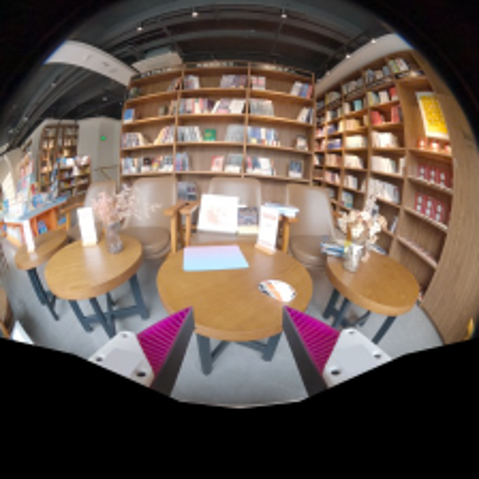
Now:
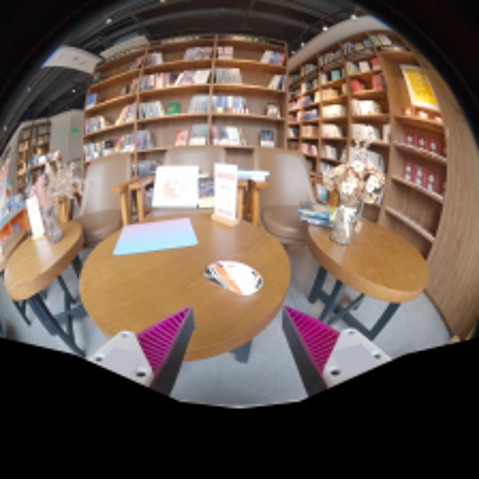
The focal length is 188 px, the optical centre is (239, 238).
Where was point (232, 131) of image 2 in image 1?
[264, 161]
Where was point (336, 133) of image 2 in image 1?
[357, 164]
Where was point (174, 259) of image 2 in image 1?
[234, 277]
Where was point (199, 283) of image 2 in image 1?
[255, 293]
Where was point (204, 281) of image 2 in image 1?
[258, 292]
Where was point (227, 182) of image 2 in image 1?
[270, 222]
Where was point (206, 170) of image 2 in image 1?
[244, 201]
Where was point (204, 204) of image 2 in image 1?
[242, 231]
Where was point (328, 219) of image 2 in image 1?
[342, 251]
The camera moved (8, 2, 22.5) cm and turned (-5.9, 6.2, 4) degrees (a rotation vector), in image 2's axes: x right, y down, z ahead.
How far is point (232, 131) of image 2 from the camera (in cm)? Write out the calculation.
In image 1: (264, 161)
Lens distortion: too large to triangulate
Depth ≈ 180.5 cm
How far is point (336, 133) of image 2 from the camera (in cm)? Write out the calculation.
In image 1: (357, 164)
Lens distortion: too large to triangulate
Depth ≈ 219.9 cm
